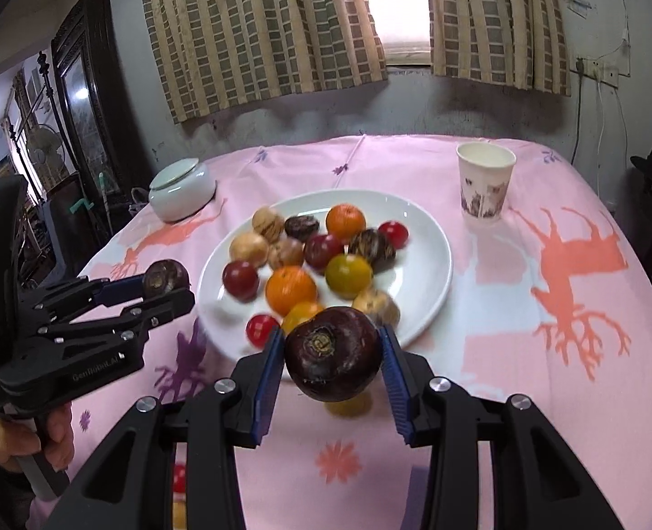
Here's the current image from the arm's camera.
**Question:** Quick one: depth of pixel column 228, row 333?
a. 44.4 cm b. 23.7 cm c. 156.2 cm d. 83.3 cm
**Answer:** b

**Question:** Find the distance between pixel column 253, row 71 and pixel column 311, row 157.
a. 64.6 cm b. 105.0 cm
**Answer:** a

**Question:** Which is the more distant of pixel column 464, row 484 and pixel column 502, row 88?
a. pixel column 502, row 88 b. pixel column 464, row 484
**Answer:** a

**Question:** Depth estimate for pixel column 253, row 71, please.
a. 136.6 cm b. 224.4 cm c. 83.1 cm d. 50.6 cm
**Answer:** c

**Question:** Find the distance between pixel column 311, row 157 and the camera.
a. 228.8 cm b. 84.7 cm c. 51.5 cm d. 139.2 cm
**Answer:** c

